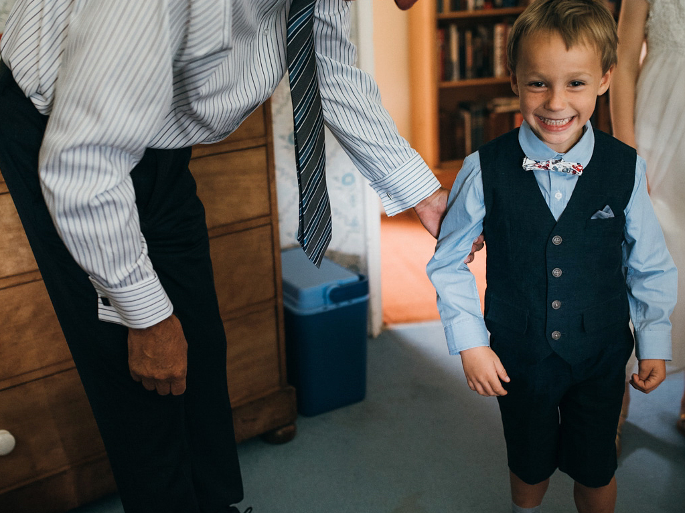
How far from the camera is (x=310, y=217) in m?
1.16

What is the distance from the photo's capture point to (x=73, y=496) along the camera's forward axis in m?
1.52

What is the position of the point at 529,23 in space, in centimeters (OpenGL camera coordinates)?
(30, 37, -102)

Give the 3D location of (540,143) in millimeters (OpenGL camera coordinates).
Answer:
(329, 189, -1066)

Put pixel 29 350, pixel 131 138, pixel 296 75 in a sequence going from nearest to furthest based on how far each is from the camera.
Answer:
1. pixel 131 138
2. pixel 296 75
3. pixel 29 350

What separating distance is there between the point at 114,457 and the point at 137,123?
1.96ft

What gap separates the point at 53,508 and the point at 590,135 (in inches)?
56.0

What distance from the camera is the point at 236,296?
1649mm

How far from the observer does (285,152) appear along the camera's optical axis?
2.11 meters

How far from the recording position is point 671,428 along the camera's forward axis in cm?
177

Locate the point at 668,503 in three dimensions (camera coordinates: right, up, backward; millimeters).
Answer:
(755, -574, -1489)

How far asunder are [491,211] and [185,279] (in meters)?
0.53

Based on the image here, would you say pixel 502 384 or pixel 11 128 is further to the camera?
pixel 502 384

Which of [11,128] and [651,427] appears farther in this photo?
[651,427]

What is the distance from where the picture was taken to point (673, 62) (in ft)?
5.10

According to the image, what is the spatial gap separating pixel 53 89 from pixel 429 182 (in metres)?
0.65

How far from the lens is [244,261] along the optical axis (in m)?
1.64

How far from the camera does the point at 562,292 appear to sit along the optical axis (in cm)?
105

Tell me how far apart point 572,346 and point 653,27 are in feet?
3.07

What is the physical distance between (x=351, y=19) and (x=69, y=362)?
1.41 metres

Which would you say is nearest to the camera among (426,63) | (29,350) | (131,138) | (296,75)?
(131,138)

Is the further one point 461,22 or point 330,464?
point 461,22

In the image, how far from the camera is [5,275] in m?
1.32
